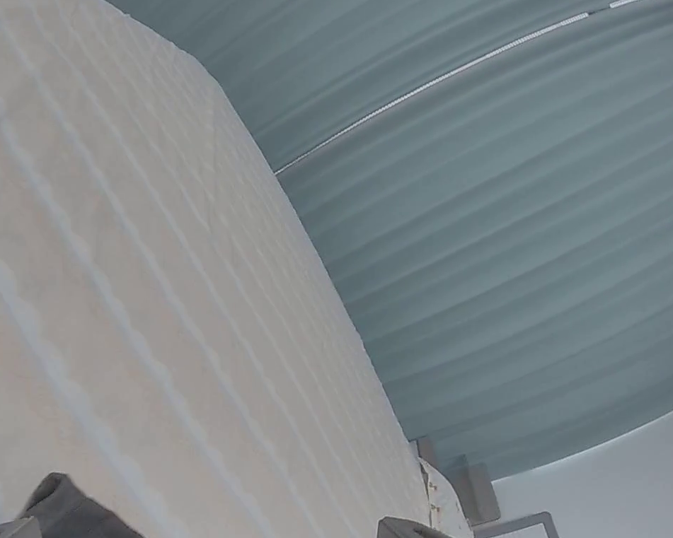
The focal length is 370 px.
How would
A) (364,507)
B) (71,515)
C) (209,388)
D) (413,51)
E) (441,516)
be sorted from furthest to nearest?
1. (413,51)
2. (441,516)
3. (364,507)
4. (209,388)
5. (71,515)

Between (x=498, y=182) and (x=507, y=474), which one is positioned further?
(x=507, y=474)

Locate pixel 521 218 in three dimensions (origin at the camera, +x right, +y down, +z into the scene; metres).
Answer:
(0.710, -0.208, 1.442)

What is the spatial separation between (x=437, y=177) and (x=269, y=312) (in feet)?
3.576

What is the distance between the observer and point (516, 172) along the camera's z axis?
1.410 metres

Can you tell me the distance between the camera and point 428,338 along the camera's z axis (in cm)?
156.8

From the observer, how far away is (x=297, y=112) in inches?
55.35

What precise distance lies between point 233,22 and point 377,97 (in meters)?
0.631

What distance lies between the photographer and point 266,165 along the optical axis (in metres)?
1.131

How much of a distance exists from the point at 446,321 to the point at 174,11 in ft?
5.544

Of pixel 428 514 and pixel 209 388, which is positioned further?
pixel 428 514

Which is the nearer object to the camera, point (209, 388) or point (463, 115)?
point (209, 388)

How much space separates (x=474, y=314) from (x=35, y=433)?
1.577m

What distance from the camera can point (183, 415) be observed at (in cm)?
25.2

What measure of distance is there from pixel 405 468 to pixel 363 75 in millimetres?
1337

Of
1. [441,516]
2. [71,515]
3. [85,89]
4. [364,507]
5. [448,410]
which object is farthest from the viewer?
[448,410]

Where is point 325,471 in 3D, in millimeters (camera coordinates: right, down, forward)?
(-2, 277, 471)

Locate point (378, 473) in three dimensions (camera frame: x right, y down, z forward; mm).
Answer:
(115, 432, 748)

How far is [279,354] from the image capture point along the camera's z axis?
502 millimetres

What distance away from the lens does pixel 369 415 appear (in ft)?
2.898

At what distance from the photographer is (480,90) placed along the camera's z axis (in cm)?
136.1

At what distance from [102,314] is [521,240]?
1.524 metres

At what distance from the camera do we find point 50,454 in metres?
0.133
